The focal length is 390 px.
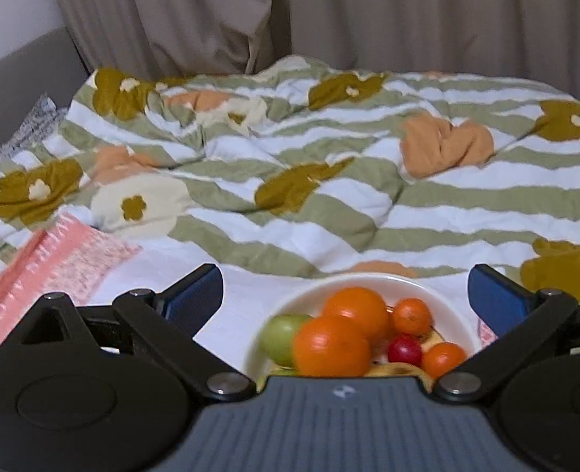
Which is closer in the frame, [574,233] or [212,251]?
[574,233]

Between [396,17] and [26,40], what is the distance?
152.2cm

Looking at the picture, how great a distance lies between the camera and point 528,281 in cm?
46.4

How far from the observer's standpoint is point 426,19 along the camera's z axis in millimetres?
1093

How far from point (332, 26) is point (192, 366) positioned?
1386 millimetres

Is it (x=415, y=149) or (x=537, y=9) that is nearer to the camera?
(x=415, y=149)

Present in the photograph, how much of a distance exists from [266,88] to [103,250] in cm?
82.5

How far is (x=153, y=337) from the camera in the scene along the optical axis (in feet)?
0.255

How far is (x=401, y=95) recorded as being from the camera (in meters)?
0.998

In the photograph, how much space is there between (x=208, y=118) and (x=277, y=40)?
0.476 metres

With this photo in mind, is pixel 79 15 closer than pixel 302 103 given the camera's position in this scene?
No

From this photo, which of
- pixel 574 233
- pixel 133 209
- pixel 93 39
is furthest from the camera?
pixel 93 39

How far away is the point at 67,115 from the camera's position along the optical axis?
1.144m

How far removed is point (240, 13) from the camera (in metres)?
1.157

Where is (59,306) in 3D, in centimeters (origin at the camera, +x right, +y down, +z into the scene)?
(-5.6, 1.9, 8.4)

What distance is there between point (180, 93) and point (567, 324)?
4.128 ft

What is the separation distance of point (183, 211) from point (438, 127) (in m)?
0.602

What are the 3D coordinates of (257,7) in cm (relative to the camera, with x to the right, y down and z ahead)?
(-12.3, -72.4, 112.6)

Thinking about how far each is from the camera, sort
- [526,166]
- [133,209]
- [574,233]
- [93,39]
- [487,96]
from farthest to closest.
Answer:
[93,39] → [487,96] → [133,209] → [526,166] → [574,233]

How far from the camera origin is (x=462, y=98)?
0.966m

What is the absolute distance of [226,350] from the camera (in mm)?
377

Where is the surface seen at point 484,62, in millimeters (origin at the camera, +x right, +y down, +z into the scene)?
(654, -576, 1131)

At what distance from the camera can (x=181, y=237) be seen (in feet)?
2.632
